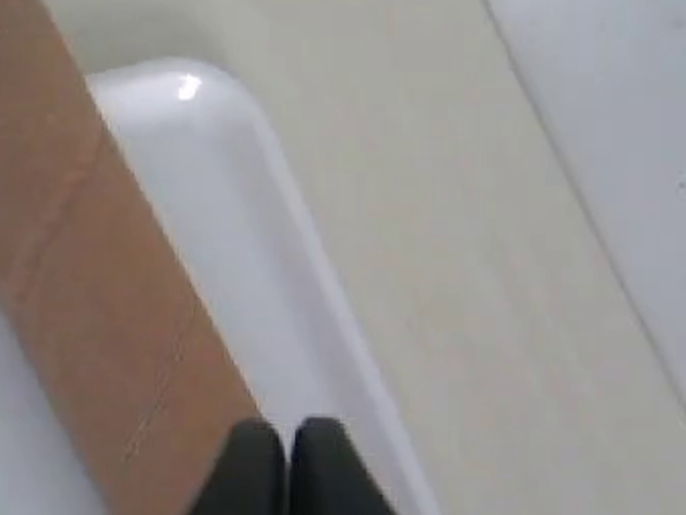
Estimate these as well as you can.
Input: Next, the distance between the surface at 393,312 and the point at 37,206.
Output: approx 0.164 m
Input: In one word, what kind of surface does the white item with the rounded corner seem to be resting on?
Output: Tabletop
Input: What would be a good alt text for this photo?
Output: A blurry close-up of a brown strip lying across a glossy white tray-like item on a pale surface, with dark gripper tips below.
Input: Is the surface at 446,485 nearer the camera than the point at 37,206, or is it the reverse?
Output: The closer one is the point at 37,206.
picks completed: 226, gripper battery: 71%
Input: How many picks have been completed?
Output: 226 picks
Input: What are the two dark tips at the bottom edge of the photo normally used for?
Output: They are gripper fingers, used for grasping and holding objects.
